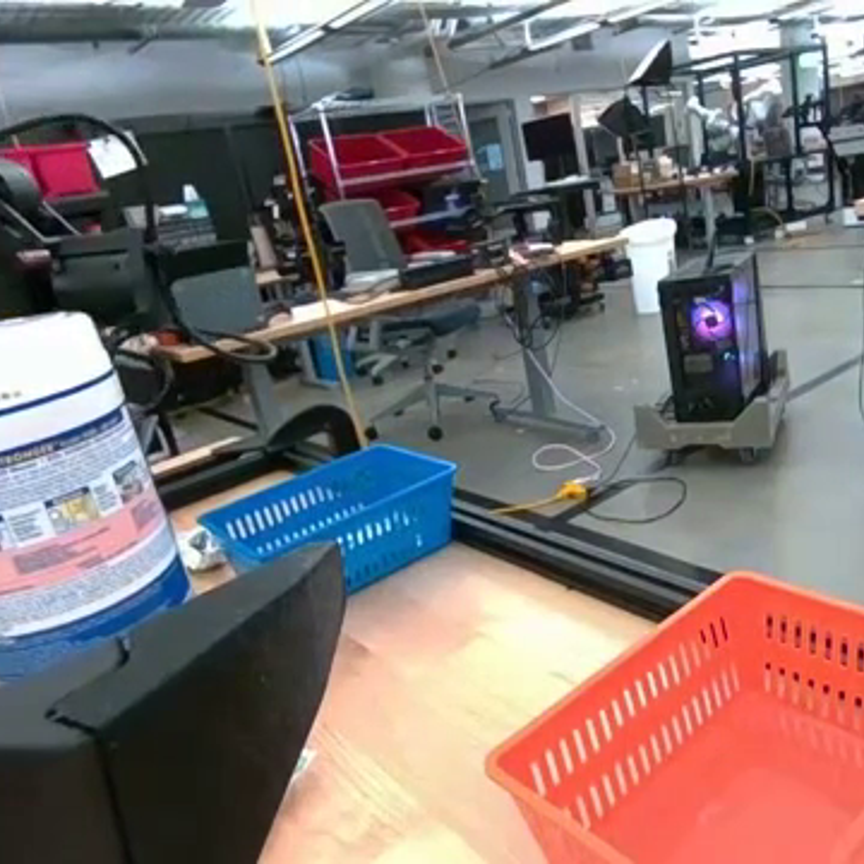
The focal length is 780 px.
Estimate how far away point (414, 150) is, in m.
3.760
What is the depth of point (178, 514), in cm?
71.3
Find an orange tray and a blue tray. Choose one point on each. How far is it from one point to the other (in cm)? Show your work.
Orange tray: pixel (752, 745), depth: about 33.0 cm
Blue tray: pixel (380, 519), depth: about 51.4 cm
Gap across the image: about 21.2 cm
Depth gap = 51.4 - 33.0 = 18.4 cm
Distance = sqrt(gap across the image^2 + depth gap^2) = sqrt(21.2^2 + 18.4^2) = 28.1 cm
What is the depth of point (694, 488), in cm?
237.1
